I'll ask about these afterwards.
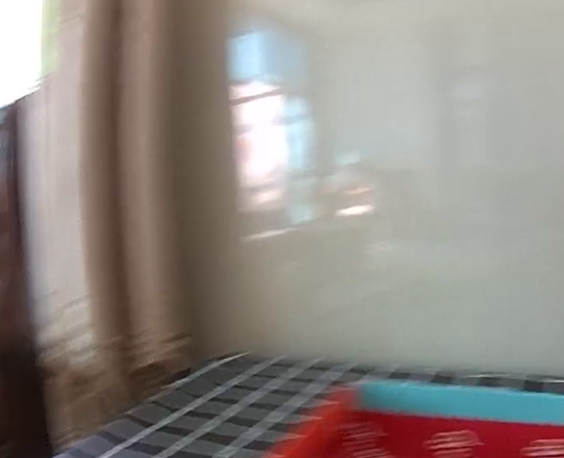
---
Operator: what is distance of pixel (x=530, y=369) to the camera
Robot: 56.1 cm.
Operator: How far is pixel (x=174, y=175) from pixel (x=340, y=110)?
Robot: 24.7 cm.
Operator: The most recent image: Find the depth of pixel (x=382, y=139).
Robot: 63.7 cm.
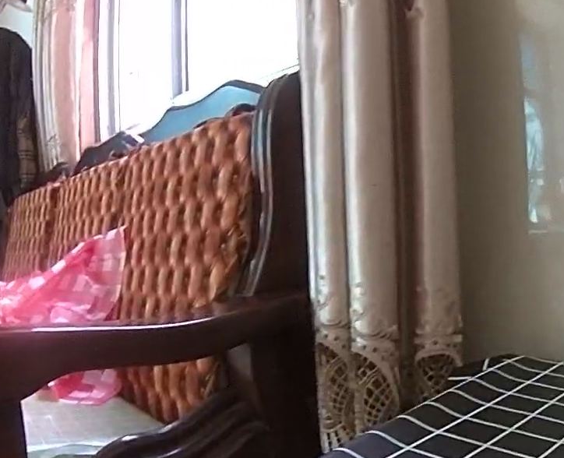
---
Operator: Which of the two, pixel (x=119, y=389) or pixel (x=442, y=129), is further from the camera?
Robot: Pixel (x=119, y=389).
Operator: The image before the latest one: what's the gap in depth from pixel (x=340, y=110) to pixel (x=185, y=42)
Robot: 10.1 cm.
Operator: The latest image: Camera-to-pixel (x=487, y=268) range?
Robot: 69.3 cm.
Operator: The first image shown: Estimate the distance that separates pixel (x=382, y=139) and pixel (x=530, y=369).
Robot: 29.9 cm.
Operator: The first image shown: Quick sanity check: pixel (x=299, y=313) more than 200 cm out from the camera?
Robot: No.
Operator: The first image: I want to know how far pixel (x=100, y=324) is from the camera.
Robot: 65.5 cm.
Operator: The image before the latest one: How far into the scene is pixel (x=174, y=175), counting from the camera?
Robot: 77.6 cm.
